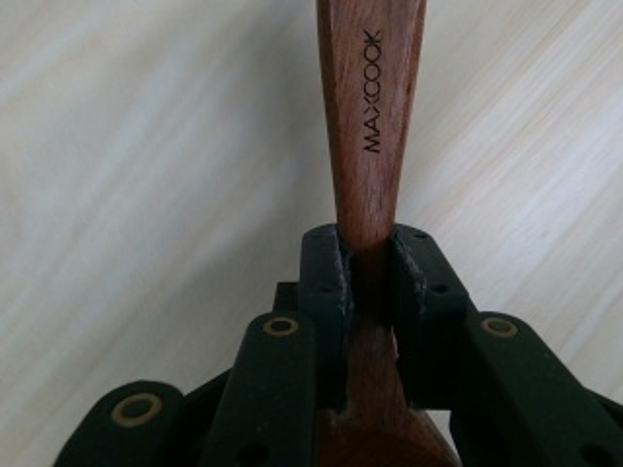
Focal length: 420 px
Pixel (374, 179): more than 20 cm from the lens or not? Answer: no
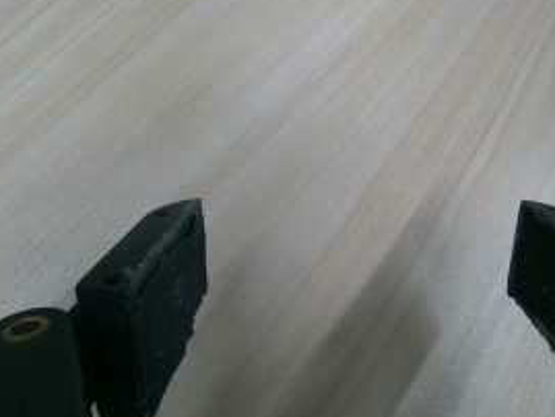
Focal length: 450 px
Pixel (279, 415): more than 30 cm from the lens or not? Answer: no
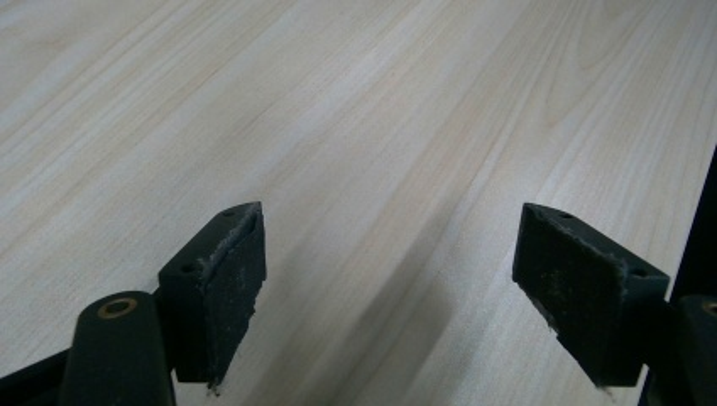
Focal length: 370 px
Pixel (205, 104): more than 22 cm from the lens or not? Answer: no
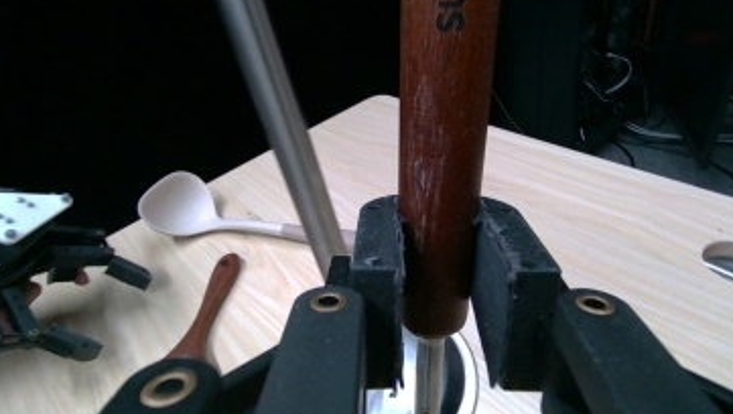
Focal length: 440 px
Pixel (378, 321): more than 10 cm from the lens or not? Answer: no
